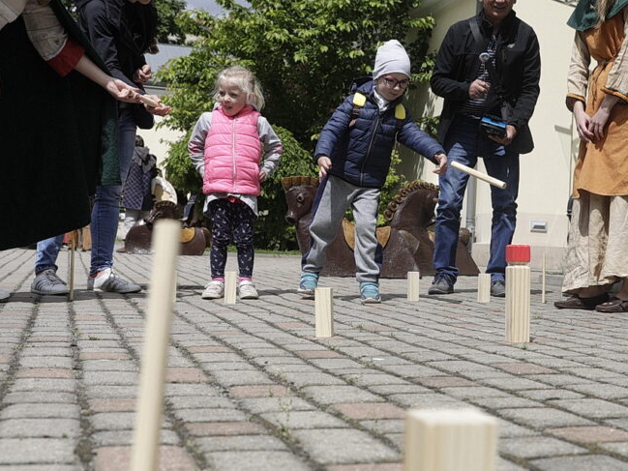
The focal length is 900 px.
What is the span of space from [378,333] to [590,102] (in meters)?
2.59

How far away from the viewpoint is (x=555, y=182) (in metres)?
15.4

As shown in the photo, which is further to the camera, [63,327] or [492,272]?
[492,272]

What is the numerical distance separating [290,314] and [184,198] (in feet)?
55.9

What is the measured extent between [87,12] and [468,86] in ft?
9.02

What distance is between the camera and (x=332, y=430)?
6.98 ft

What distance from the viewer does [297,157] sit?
18720 mm

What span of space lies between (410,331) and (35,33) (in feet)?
9.29

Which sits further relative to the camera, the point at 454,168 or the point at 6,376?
the point at 454,168

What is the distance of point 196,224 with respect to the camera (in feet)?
62.0

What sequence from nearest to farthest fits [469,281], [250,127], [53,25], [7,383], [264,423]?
[264,423] → [7,383] → [53,25] → [250,127] → [469,281]

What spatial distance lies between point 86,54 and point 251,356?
295 cm

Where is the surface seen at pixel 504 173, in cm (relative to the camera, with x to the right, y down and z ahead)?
(148, -48, 686)

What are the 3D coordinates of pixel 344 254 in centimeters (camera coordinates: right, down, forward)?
(34, 21, 985)

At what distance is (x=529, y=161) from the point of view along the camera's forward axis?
50.1 feet

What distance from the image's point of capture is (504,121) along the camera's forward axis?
263 inches

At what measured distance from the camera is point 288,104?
786 inches

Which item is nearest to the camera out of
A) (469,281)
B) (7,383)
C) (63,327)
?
(7,383)

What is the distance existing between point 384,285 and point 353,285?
1.41 ft

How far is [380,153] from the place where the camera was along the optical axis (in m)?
6.21

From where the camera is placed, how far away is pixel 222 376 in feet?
9.50

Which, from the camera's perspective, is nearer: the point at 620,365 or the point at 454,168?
the point at 620,365

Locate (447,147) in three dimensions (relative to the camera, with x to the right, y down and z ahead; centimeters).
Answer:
(105, -69, 699)
